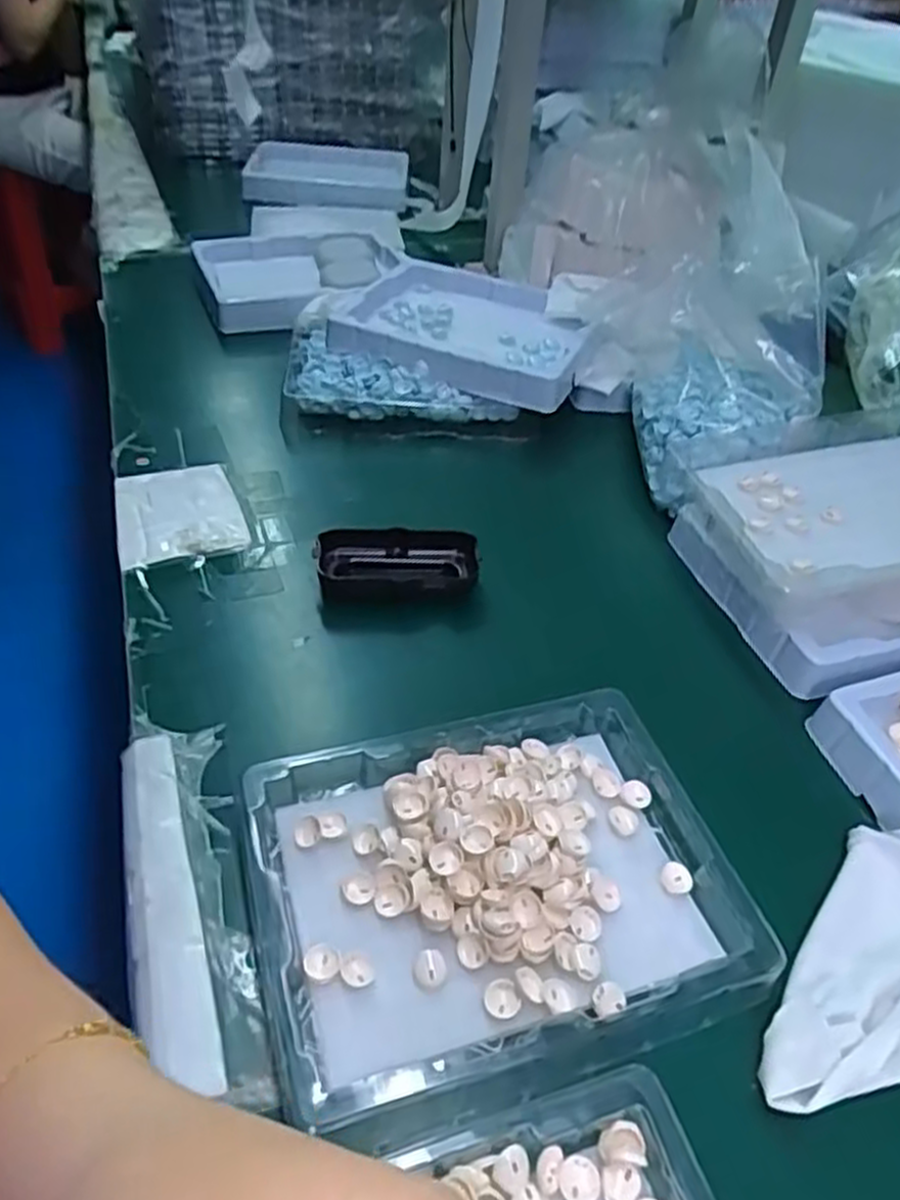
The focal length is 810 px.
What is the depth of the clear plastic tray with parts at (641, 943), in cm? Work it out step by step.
Edges: (268, 1035), (772, 926)
Real size: about 24.5 cm
Apparent size = sqrt((772 - 268)^2 + (1035 - 926)^2) = 516 px
Distance = focal length * real size / apparent size = 810 * 24.5 / 516 = 38.5 cm
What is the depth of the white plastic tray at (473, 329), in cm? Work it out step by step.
Edges: (338, 296), (578, 364)
Real size: about 22.9 cm
Apparent size = sqrt((578 - 338)^2 + (364 - 296)^2) = 249 px
Distance = focal length * real size / apparent size = 810 * 22.9 / 249 = 74.5 cm
